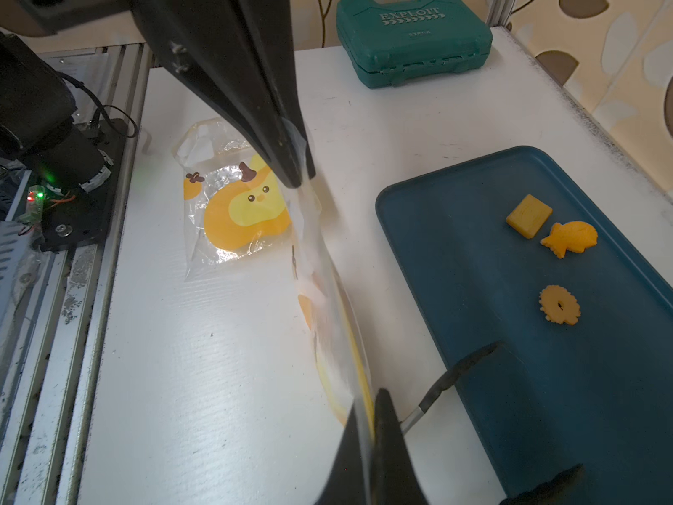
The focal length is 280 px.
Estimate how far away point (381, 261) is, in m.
0.327
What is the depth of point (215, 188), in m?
0.342
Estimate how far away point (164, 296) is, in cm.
30.2
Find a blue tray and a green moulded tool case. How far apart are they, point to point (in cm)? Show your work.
Blue tray: at (623, 393), depth: about 26.6 cm
Green moulded tool case: at (404, 41), depth: about 46.7 cm
Gap across the image: about 48.2 cm
Depth gap = 46.7 - 26.6 = 20.1 cm
Distance = sqrt(gap across the image^2 + depth gap^2) = sqrt(48.2^2 + 20.1^2) = 52.2 cm
